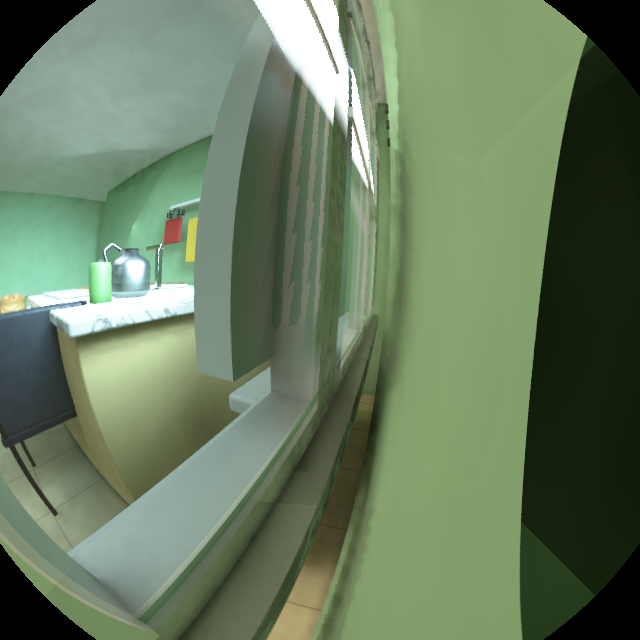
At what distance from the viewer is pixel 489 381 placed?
0.062 feet

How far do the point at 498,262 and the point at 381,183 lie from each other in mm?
2214

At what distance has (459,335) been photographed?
0.031 m

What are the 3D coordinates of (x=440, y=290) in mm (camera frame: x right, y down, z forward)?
(26, -6, 46)

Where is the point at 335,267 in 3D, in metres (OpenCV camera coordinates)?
(0.019, -0.064, 0.283)

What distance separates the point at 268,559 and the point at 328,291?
0.851ft

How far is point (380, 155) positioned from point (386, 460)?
2.347 meters

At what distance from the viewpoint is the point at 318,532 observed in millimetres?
727

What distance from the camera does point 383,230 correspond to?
1869mm

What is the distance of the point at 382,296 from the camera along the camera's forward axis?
6.433ft

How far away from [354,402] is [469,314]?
351mm

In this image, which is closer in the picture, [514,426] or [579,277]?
[514,426]

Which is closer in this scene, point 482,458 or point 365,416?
point 482,458

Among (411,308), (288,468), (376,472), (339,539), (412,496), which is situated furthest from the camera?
(339,539)

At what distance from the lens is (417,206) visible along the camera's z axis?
0.085m

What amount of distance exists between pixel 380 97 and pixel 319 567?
3.359 metres

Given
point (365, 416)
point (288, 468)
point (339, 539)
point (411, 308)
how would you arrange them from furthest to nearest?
point (365, 416) > point (339, 539) > point (288, 468) > point (411, 308)

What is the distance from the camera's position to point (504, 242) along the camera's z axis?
17 millimetres

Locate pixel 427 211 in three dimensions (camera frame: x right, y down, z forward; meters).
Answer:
(0.033, -0.033, 0.062)

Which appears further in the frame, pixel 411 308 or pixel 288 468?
pixel 288 468

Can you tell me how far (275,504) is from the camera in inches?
6.08

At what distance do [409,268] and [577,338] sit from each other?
106 millimetres

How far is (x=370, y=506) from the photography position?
0.366 feet
